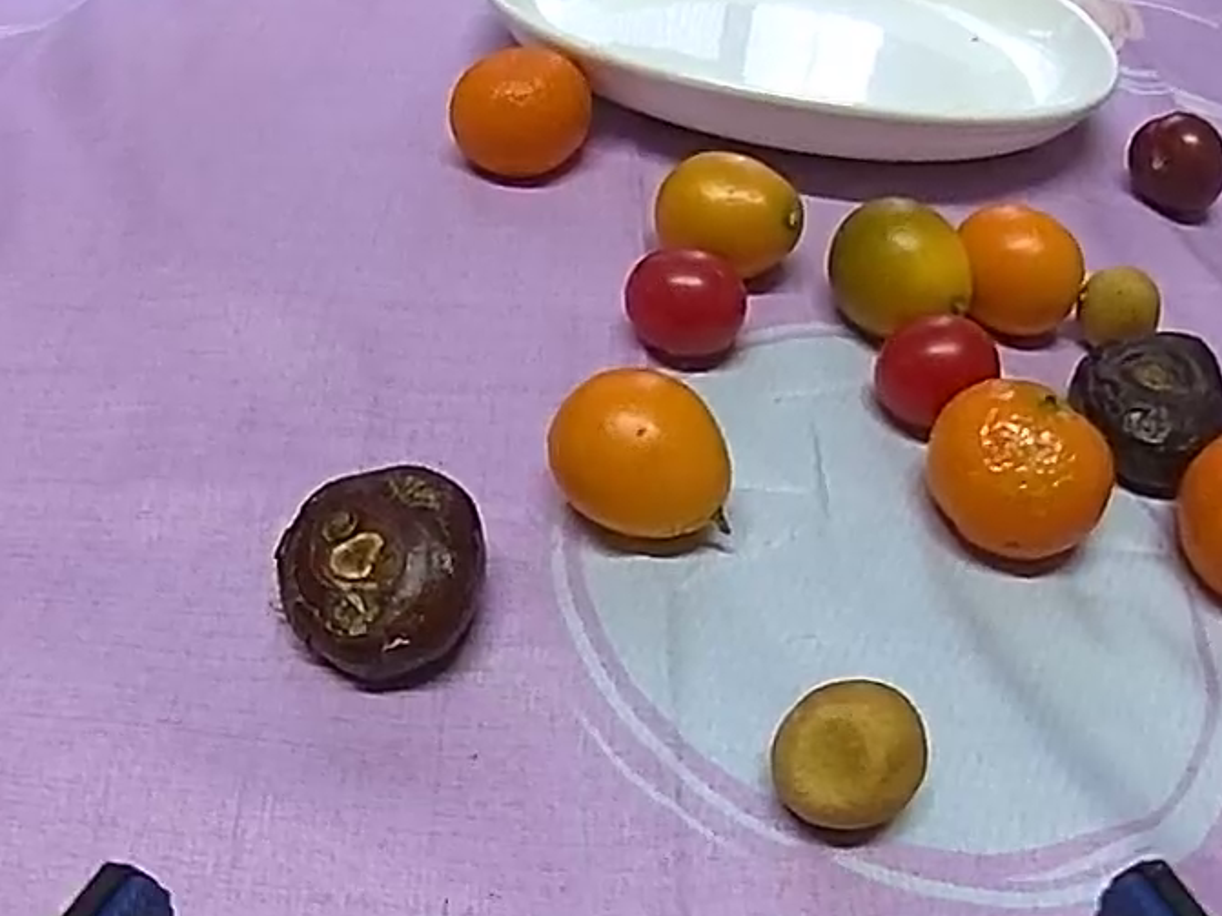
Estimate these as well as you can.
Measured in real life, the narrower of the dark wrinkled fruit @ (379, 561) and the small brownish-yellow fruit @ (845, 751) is the small brownish-yellow fruit.
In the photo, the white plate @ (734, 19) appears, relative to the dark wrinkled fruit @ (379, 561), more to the right.
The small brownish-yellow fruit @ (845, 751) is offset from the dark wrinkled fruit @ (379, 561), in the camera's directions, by 0.084 m to the right, 0.032 m down and 0.022 m back.
